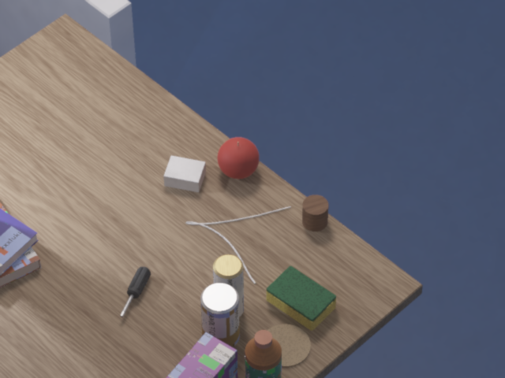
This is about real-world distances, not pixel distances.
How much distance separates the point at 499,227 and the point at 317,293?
1435 mm

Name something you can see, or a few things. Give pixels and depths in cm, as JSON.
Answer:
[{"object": "cylinder", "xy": [315, 213], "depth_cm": 340.6}]

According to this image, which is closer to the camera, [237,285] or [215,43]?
[237,285]

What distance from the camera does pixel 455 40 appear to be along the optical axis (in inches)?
199.14

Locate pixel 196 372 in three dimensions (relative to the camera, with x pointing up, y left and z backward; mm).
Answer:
(-309, 94, -3128)

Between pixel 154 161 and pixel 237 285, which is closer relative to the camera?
pixel 237 285

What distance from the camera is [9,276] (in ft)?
11.014

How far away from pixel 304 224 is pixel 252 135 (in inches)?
55.81

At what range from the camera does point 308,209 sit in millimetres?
3412

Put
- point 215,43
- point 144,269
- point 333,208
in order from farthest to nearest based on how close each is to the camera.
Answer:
point 215,43, point 333,208, point 144,269

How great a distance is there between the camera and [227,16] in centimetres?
511.8

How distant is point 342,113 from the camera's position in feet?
16.053

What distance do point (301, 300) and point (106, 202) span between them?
44.4 centimetres

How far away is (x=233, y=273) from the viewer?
3.215 m

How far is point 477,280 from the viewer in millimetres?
4544

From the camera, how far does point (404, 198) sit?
471.0 cm

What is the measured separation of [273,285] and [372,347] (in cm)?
114.6

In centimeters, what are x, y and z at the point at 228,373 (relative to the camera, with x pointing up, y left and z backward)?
(-31.6, 4.1, -317.3)
